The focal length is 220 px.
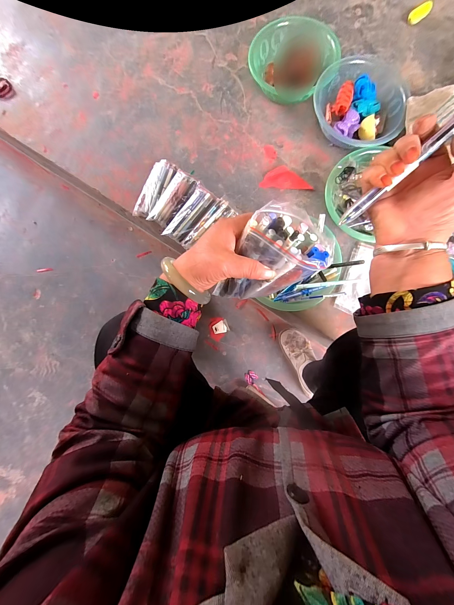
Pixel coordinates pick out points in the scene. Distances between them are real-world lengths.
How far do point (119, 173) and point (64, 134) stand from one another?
0.735 feet

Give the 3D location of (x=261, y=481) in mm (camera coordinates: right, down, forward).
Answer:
(32, 165, 207)

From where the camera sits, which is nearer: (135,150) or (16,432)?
(135,150)

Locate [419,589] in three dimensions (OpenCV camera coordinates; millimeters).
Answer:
(113, 168, 132)

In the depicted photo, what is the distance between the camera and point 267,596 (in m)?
0.124

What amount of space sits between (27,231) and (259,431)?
1.095 metres

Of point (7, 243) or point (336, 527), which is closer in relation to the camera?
point (336, 527)

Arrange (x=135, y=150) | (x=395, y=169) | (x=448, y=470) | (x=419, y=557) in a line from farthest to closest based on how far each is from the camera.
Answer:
(x=135, y=150)
(x=395, y=169)
(x=448, y=470)
(x=419, y=557)

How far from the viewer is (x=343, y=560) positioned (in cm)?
13.0

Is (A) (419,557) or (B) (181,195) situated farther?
(B) (181,195)

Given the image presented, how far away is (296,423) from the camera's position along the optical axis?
0.305m

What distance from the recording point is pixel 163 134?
0.680 metres

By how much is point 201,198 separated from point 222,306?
1.173 ft

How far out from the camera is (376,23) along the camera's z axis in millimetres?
679

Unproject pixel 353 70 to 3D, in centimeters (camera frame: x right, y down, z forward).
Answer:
(33.0, -60.8, 58.8)

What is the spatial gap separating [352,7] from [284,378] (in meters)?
1.183

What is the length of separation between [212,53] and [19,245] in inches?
37.14

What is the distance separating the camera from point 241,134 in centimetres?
65.8

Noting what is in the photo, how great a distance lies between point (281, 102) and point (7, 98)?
86.8 centimetres

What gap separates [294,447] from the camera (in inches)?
8.96

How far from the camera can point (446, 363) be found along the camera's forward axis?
233 mm

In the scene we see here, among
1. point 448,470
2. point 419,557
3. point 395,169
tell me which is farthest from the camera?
point 395,169

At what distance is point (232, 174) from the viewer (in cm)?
64.8
